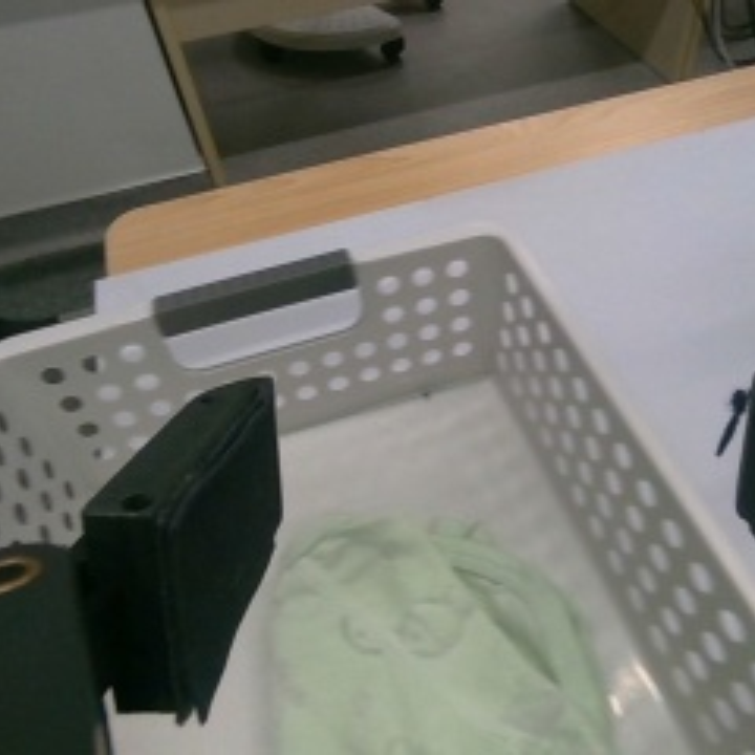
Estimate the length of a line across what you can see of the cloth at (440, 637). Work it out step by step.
True span ≈ 10.9 cm
Endpoints: (268, 637), (583, 637)
Span in the image = 583 − 268 = 315 px
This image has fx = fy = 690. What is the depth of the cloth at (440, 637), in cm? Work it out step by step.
Depth = focal length × true span ÷ span in the image = 690 × 10.9 ÷ 315 = 23.9 cm
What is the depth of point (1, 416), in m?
0.242
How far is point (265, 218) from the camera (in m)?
0.455
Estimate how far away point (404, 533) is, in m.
0.257
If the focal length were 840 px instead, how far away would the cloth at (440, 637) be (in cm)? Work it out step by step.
Depth = focal length × true span ÷ span in the image = 840 × 10.9 ÷ 315 = 29.1 cm
